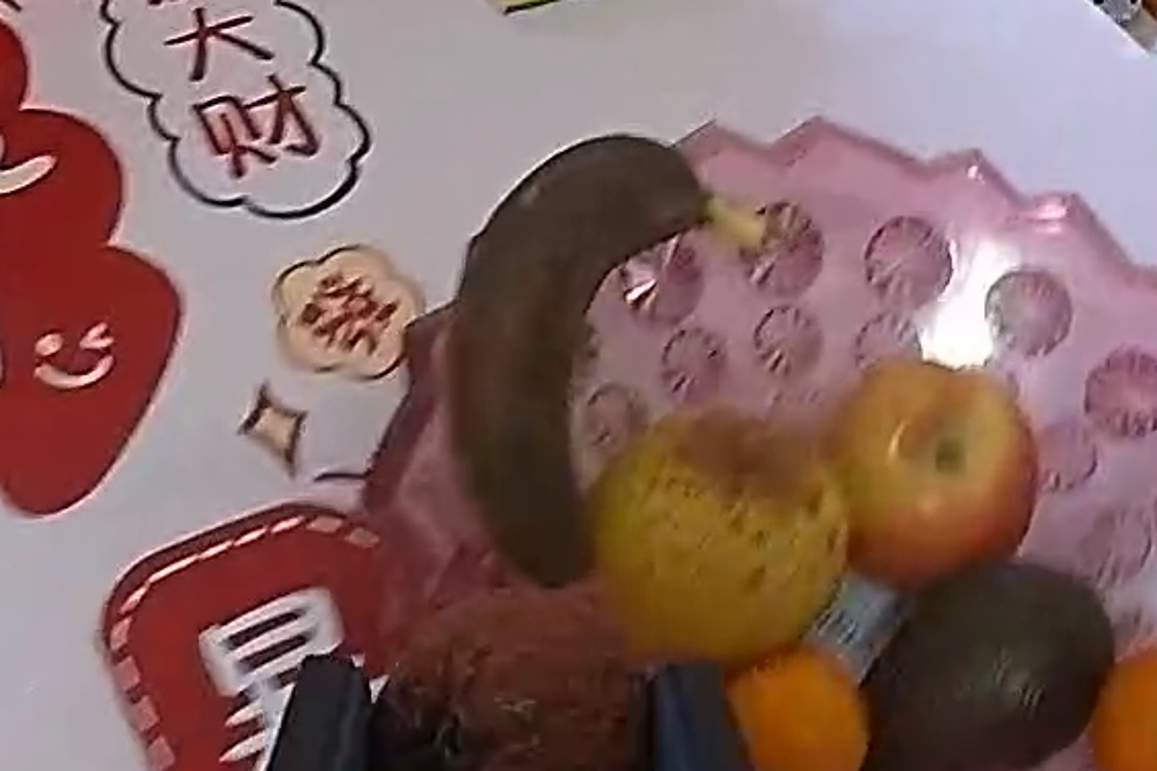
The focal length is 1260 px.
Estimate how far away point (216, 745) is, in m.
0.331
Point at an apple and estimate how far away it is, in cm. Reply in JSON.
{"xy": [938, 458], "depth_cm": 33.4}
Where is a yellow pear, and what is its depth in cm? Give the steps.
Position in the image: (716, 530)
Edges: (589, 522), (848, 552)
Span in the image = sqrt((848 - 589)^2 + (552 - 522)^2) = 261 px
Physical span: about 6.7 cm
Depth = focal length * physical span / span in the image = 1260 * 6.7 / 261 = 32.3 cm
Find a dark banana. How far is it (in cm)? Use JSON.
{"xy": [544, 325], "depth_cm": 31.5}
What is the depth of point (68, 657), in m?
0.344
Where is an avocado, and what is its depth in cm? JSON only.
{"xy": [987, 673], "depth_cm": 30.0}
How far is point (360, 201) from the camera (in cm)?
45.5
